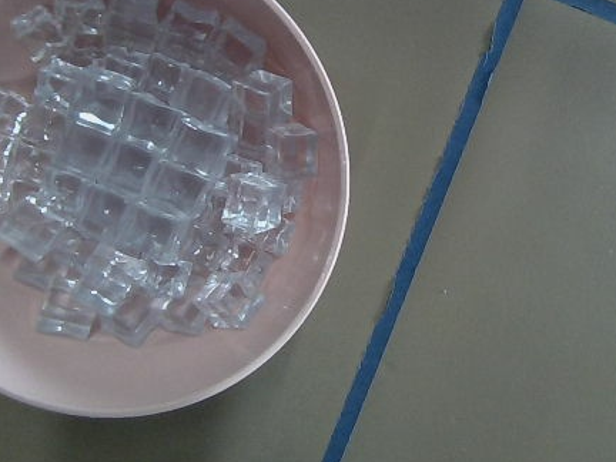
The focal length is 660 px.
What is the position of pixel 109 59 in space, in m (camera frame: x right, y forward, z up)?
(-0.093, 0.316, 0.081)

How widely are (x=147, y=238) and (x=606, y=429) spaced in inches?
10.92

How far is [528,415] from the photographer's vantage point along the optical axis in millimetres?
377

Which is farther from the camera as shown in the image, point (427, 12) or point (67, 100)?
point (427, 12)

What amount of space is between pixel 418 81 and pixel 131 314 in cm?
19.2

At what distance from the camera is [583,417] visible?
37.4cm

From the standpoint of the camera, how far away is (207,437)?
1.285 feet

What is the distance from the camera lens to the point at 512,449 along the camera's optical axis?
0.380m

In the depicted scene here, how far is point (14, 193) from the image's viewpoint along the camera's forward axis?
33.2 cm

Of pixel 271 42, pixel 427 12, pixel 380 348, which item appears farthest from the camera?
pixel 380 348

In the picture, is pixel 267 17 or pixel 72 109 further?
pixel 72 109

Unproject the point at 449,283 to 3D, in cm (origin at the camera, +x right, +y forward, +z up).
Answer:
(8.0, 36.9, -2.9)

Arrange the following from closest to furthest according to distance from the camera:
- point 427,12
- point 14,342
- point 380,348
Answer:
point 14,342, point 427,12, point 380,348

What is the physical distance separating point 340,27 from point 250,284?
145 mm

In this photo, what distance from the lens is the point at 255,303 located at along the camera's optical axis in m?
0.332

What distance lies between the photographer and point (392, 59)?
1.158ft

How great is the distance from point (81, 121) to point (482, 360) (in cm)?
24.7

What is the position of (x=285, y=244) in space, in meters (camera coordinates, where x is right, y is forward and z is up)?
(-0.011, 0.336, -0.007)

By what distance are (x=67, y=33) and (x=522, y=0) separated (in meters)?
0.232

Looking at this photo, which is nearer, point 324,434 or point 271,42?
point 271,42

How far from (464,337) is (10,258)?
24.1 centimetres

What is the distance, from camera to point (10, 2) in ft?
0.991

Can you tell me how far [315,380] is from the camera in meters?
0.382
